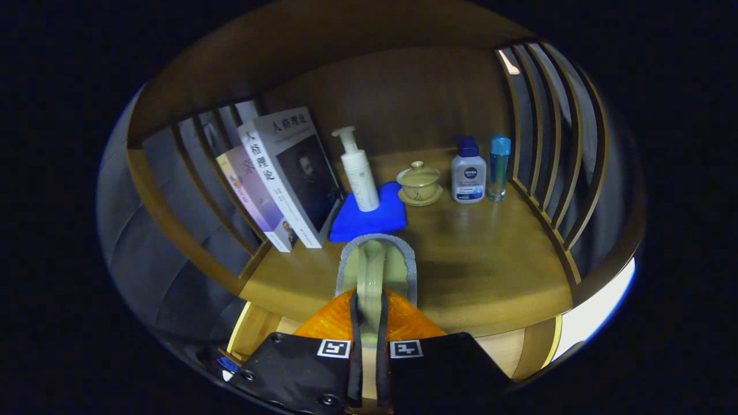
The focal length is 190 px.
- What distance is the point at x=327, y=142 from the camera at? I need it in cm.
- 37.0 centimetres
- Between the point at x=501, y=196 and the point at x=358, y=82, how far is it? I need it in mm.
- 365 millimetres
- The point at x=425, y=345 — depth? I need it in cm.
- 6.0 centimetres
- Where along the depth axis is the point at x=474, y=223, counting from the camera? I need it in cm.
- 27.3 centimetres
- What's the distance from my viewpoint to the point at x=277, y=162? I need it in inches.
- 9.0 inches
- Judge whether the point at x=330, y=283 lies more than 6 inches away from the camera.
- Yes
